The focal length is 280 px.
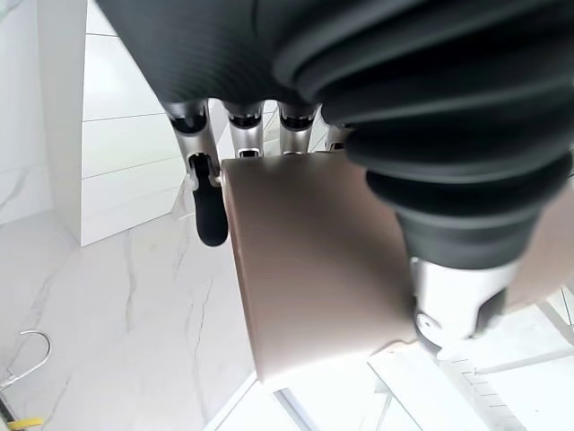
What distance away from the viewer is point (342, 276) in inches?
3.73

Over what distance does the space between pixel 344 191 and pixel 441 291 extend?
0.04m

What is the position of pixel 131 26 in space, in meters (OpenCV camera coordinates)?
(-0.037, -0.047, 0.064)

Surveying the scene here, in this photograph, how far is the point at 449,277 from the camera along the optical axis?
2.88 inches

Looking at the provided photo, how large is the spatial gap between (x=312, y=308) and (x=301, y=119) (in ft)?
0.27

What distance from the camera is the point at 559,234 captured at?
0.12m

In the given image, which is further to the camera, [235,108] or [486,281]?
[235,108]

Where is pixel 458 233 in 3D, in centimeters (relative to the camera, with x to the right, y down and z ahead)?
(3.7, 0.1, 6.3)

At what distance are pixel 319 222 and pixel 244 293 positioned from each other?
35mm

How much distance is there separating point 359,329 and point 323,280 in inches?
0.84

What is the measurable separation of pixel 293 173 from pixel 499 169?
0.214ft

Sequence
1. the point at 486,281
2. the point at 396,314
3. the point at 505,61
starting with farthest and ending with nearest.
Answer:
the point at 396,314 → the point at 486,281 → the point at 505,61

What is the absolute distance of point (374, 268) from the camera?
3.78 inches

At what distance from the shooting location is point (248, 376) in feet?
7.39

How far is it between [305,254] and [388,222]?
0.03 meters

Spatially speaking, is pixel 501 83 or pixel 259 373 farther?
pixel 259 373

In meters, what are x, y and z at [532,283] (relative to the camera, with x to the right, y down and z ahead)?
(0.098, 0.021, 0.114)

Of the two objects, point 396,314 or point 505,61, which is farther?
point 396,314

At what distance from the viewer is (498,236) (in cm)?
6.2

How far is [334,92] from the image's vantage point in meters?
0.06

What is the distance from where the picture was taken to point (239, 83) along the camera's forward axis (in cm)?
7.8

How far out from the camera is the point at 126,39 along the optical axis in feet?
0.23

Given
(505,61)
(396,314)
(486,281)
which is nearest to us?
(505,61)
